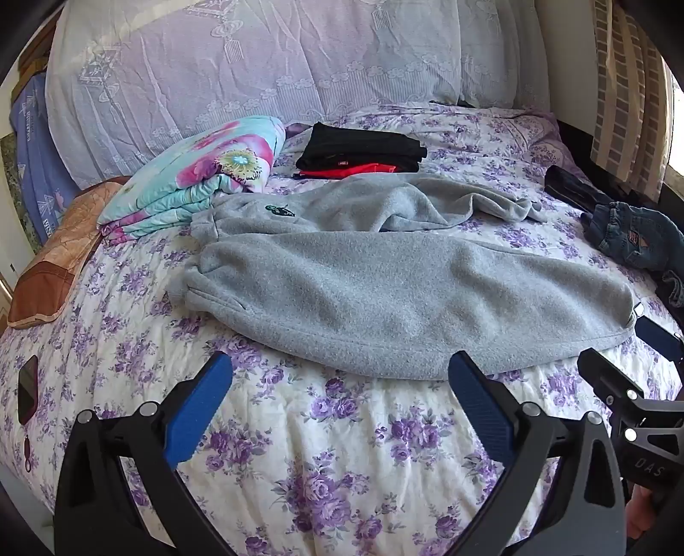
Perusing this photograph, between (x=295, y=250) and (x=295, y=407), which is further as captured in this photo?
(x=295, y=250)

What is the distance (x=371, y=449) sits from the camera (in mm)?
175

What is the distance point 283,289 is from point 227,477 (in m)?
0.186

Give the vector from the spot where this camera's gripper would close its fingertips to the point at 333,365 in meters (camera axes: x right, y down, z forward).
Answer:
(-0.005, 0.037, 0.087)

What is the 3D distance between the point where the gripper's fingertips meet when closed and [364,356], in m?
0.096

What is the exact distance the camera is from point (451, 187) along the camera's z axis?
404mm

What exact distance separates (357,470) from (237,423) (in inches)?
4.14

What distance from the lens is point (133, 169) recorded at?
0.675 m

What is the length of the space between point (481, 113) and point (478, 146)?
17.0 cm

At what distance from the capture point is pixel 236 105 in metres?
0.635

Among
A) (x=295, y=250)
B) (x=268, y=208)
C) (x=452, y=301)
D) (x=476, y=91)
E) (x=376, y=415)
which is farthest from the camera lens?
(x=476, y=91)

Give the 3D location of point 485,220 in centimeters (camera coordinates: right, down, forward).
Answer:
(24.3, -10.0, 38.5)

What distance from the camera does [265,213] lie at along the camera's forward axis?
392 millimetres

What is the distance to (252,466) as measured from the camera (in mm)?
159

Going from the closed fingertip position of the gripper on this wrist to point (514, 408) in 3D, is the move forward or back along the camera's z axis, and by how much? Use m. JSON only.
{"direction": "back", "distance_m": 0.066}

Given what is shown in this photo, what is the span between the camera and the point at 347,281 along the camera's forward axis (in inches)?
10.78

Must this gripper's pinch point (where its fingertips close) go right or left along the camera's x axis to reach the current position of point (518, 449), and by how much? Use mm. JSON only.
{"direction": "right", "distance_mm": 50}

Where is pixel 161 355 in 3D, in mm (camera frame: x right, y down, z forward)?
(-206, 86, 246)

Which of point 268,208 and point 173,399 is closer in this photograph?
point 173,399

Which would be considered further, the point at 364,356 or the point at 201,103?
the point at 201,103

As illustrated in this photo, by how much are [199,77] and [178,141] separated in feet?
0.779

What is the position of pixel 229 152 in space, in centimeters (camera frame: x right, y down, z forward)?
(-21.5, -25.1, 43.7)

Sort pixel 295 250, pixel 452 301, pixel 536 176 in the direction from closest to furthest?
pixel 452 301 → pixel 295 250 → pixel 536 176

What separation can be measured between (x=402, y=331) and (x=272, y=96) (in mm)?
778

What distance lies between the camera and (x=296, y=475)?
0.158 m

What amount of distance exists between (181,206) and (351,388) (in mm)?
468

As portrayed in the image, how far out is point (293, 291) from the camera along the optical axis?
260 mm
